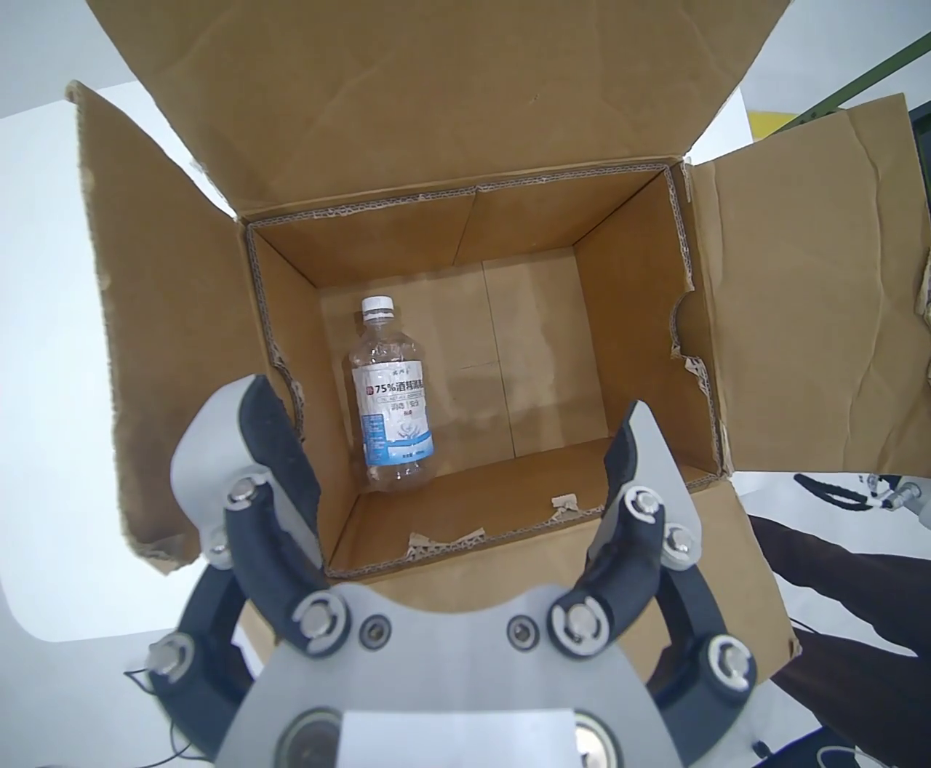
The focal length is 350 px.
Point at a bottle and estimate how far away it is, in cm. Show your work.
Location: (386, 361)
Edges: (376, 296), (405, 489)
Size in pixels = sqrt((405 - 376)^2 + (489 - 296)^2) = 195 px
Actual size ≈ 18.0 cm
Distance = focal length * actual size / size in pixels = 350 * 18.0 / 195 = 32.3 cm
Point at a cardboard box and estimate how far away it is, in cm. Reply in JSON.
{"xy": [486, 166], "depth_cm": 21.2}
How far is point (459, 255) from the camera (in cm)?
34.2
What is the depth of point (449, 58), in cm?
14.5
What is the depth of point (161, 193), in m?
0.125
